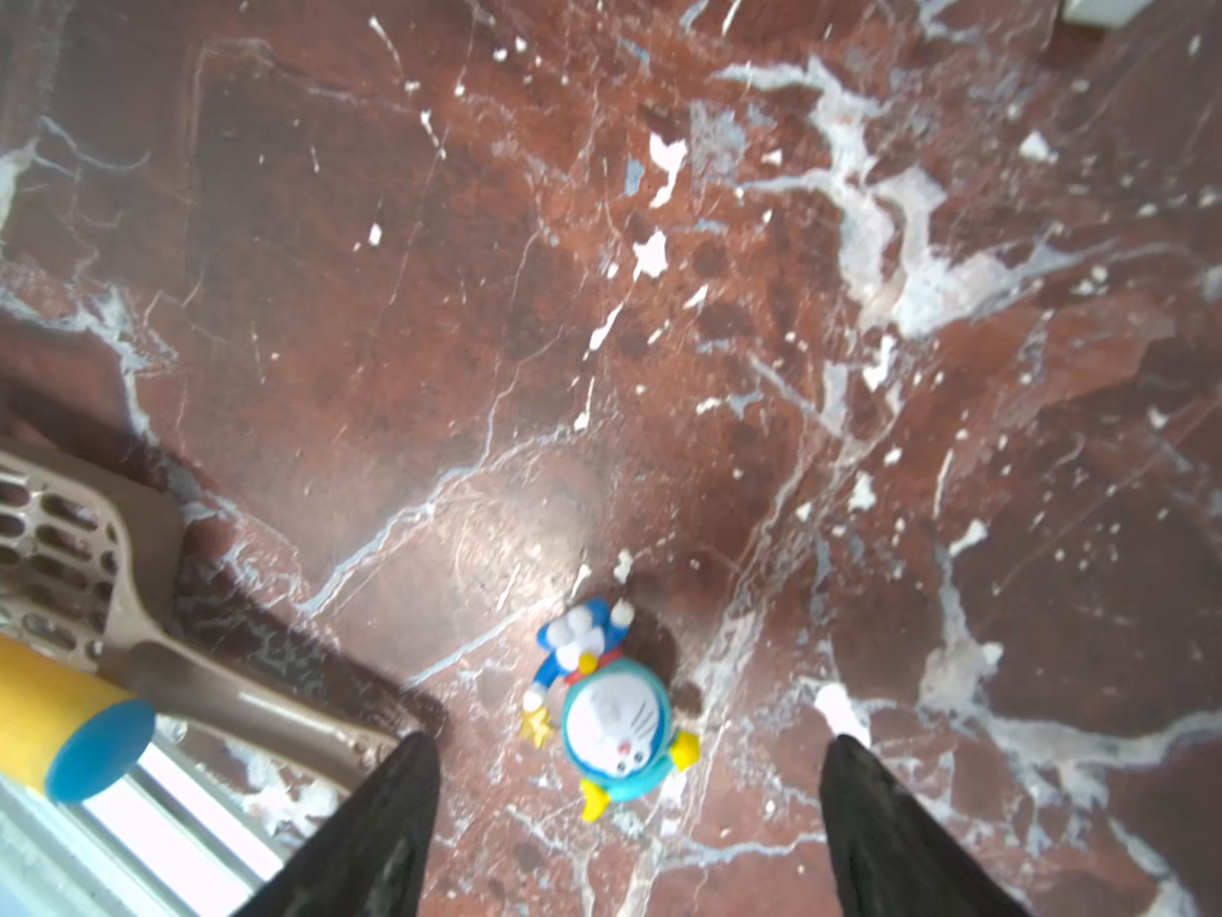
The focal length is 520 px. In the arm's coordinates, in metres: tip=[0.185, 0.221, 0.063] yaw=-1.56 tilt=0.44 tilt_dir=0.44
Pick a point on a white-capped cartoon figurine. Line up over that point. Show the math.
White-capped cartoon figurine: pixel (619, 727)
Spot straight below the gripper: (655, 634)
Error right in the picture ≈ -0.006 m
Error up in the picture ≈ -0.015 m
Picture right, in the arm's axes = (cos(yaw), sin(yaw)) = (cos(-1.56), sin(-1.56)) = (0.011, -1.000)
Picture up, in the arm's axes = (-sin(yaw), cos(yaw)) = (1.000, 0.011)
Move = error right × picture right + error up × picture up = -0.006 × (0.011, -1.000) + (-0.015) × (1.000, 0.011) = (-0.015, 0.006) m
New position = tip + move = (0.185, 0.221) + (-0.015, 0.006) = (0.170, 0.227) m
Length of the move = √((-0.015)² + 0.006²) = 0.016 m
Lined up to begin with (within 0.02 m)? 0.016 < 0.02, so yes
